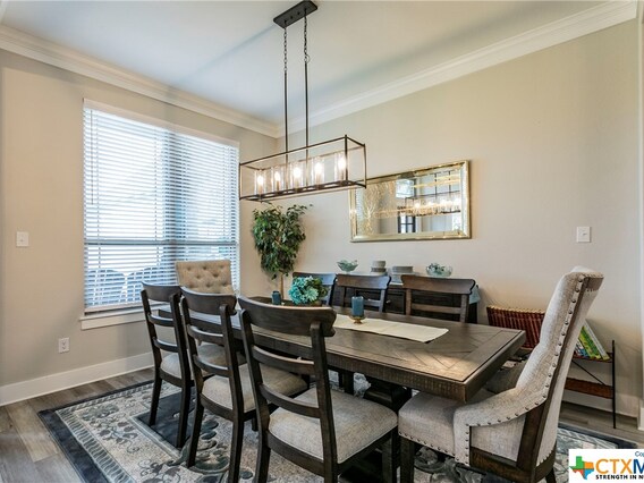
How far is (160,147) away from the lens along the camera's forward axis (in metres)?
3.59

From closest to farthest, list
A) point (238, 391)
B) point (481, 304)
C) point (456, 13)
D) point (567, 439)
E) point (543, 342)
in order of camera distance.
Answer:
point (543, 342)
point (238, 391)
point (567, 439)
point (456, 13)
point (481, 304)

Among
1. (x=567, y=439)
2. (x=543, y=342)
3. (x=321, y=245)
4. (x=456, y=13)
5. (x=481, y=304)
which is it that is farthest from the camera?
(x=321, y=245)

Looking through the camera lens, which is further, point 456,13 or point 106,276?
point 106,276

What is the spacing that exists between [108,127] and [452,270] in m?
3.46

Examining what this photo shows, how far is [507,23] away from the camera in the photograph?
272cm

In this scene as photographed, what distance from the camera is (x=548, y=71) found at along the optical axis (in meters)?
2.83

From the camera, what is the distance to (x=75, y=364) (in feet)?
9.57

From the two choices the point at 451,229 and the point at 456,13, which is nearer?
the point at 456,13

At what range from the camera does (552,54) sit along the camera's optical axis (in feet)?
9.22

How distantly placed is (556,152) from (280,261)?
2938 millimetres

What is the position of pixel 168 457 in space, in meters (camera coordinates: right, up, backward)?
(-0.86, -1.21, -1.92)

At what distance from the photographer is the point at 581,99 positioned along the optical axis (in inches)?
106

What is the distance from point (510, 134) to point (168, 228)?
3.34 m

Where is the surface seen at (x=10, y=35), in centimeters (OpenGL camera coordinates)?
(-236, 156, -255)

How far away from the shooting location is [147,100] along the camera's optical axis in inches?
137

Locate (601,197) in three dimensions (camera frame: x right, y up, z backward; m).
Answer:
(2.00, 0.31, -2.61)

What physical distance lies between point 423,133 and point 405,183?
0.50m

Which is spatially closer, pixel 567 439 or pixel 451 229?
pixel 567 439

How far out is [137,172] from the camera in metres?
3.40

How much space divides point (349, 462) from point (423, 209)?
2566 mm

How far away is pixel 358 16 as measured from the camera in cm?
256

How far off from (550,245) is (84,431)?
11.6 ft
